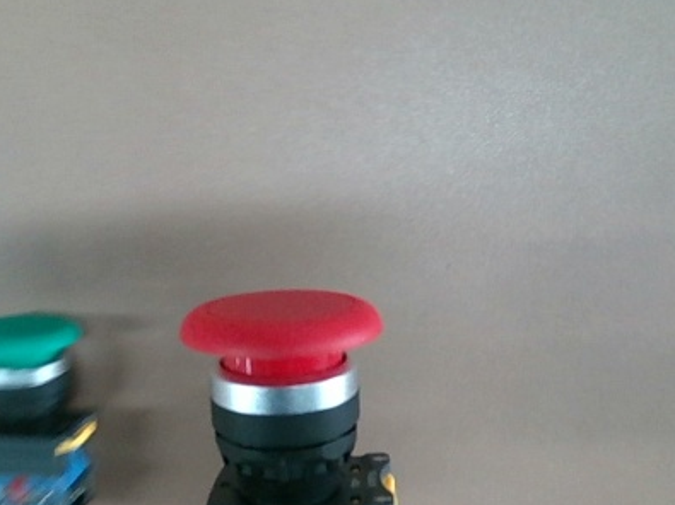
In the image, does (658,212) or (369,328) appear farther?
(658,212)

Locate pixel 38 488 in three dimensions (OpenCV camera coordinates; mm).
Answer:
(-110, 87, 236)

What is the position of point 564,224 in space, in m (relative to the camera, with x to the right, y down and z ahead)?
(0.087, -0.010, 0.254)

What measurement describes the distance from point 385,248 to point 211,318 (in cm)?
13.0

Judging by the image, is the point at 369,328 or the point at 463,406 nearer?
the point at 369,328

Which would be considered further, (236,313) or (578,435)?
(578,435)

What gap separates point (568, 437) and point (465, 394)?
4.7cm

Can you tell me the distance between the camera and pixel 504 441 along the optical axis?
0.26m

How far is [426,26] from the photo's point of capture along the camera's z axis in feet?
0.81

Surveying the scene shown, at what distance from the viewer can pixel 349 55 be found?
24.7cm

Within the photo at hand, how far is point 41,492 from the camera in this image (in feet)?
0.78

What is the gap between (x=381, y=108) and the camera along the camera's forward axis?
0.25 m

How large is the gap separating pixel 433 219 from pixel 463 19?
2.85 inches

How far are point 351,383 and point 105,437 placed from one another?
0.552 ft

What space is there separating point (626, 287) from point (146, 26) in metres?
0.20

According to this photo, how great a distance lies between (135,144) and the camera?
250 millimetres

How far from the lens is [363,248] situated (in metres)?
0.26

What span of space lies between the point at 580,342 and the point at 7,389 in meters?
0.22

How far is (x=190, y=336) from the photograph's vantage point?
5.19 inches

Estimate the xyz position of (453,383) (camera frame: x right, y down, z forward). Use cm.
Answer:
(4.6, 5.2, 26.0)

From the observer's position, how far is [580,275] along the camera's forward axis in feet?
0.84
